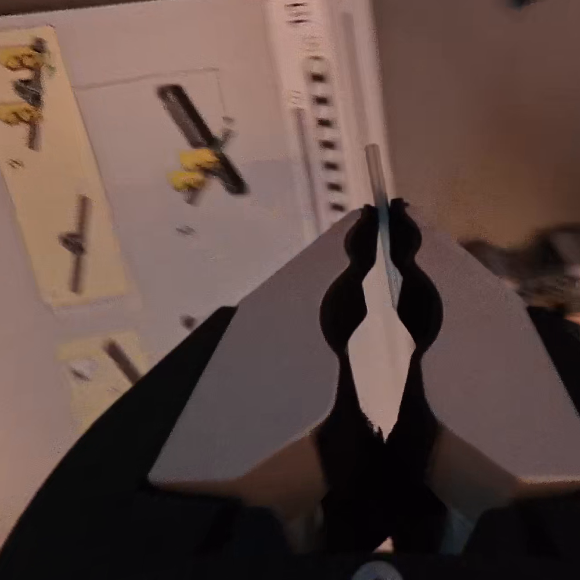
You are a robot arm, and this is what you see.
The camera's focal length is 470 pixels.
Report the depth value at the point at (29, 80).

7.1 inches

Report the depth value at the point at (137, 291).

7.8 inches

Report the depth value at the point at (444, 220).

7.2 inches

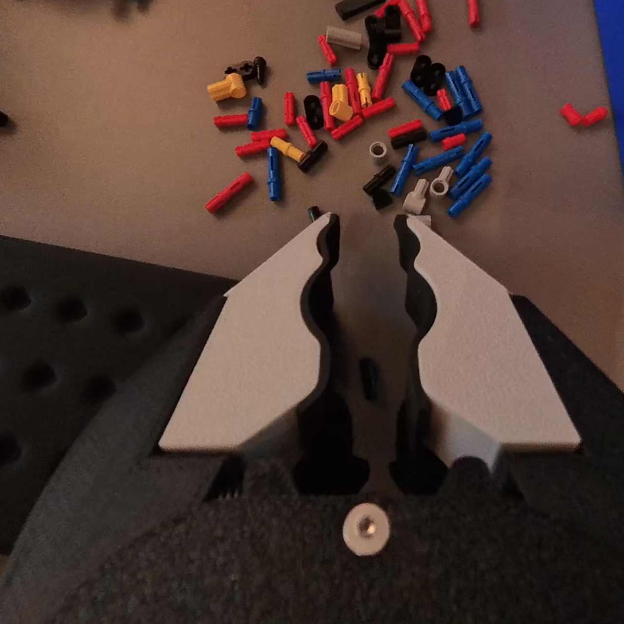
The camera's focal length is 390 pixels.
Report the depth value at the point at (295, 326).

3.5 inches

Report the depth value at the black perforated mat at (8, 374).

6.2 inches

Report the depth value at the point at (254, 542).

2.1 inches

